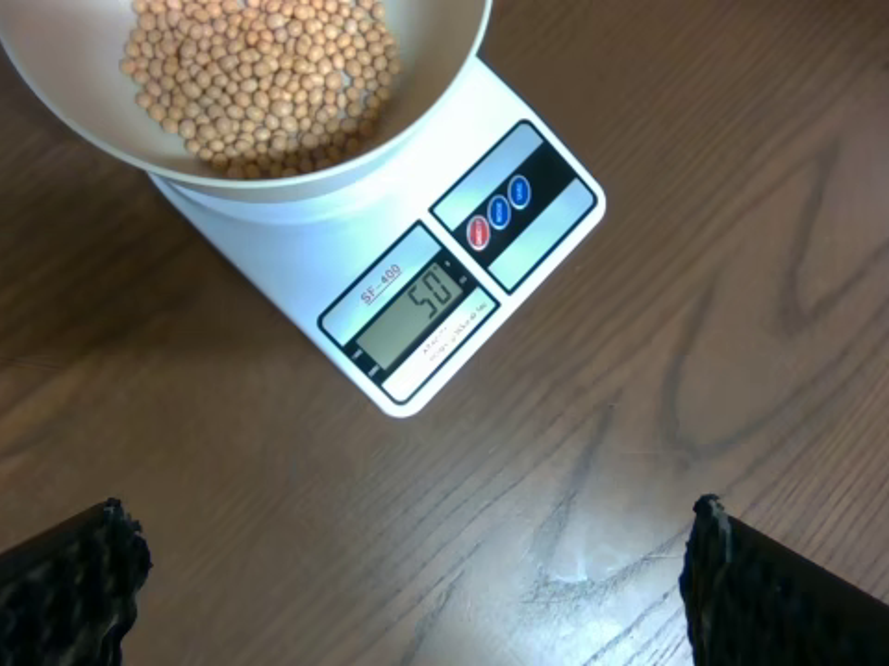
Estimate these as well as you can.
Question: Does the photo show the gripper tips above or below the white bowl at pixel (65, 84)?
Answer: In the photo, the gripper tips are below the white bowl at pixel (65, 84).

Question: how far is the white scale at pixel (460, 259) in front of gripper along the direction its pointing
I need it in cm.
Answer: Looking down the gripper's axis, the fingertips are behind the white scale at pixel (460, 259) by 19.5 centimeters.

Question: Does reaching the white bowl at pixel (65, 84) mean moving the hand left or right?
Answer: In the photo, the white bowl at pixel (65, 84) is found to the left of the gripper.

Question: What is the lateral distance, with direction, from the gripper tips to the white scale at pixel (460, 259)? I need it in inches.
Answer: The left/right displacement of the white scale at pixel (460, 259) relative to the tool tip is 0.7 inches to the right.

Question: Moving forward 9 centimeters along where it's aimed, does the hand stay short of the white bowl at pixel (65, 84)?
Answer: yep

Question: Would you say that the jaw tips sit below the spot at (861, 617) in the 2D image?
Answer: Nope.

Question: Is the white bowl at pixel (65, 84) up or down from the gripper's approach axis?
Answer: To aim directly at the white bowl at pixel (65, 84), the end effector must shift, in its own frame, up.

